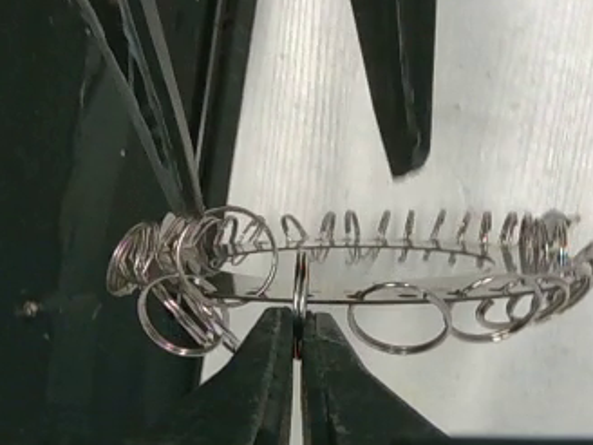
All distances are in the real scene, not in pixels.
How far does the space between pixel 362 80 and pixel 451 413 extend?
17.0 cm

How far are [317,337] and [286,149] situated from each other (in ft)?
0.802

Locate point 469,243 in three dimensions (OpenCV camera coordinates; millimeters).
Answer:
(84, 10, 344)

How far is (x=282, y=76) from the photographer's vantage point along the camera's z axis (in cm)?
36.1

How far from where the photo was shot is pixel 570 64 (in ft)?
1.083

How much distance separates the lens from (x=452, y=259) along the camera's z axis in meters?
0.348

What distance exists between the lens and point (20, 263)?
0.395 metres

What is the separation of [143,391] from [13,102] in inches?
6.81

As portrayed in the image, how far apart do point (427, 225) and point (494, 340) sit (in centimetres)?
6.4

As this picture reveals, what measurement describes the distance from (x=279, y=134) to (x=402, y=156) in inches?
9.15

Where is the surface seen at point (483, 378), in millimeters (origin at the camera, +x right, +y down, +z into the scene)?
(91, 76, 344)

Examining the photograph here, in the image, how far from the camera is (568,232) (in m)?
0.332

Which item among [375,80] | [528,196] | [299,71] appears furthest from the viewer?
[299,71]

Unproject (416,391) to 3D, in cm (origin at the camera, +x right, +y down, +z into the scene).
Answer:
(6.0, 8.4, 35.1)

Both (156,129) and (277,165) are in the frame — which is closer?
(156,129)

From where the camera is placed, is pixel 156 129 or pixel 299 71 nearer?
pixel 156 129

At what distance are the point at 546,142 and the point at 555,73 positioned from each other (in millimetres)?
32

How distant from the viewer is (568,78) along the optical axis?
13.00 inches

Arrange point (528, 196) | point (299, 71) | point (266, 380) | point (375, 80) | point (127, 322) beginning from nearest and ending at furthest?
point (266, 380) < point (375, 80) < point (528, 196) < point (299, 71) < point (127, 322)

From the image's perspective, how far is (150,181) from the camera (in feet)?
1.239

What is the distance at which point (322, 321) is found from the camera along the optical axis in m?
0.136

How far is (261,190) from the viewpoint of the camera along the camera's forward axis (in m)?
0.365

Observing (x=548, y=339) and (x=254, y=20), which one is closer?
(x=548, y=339)
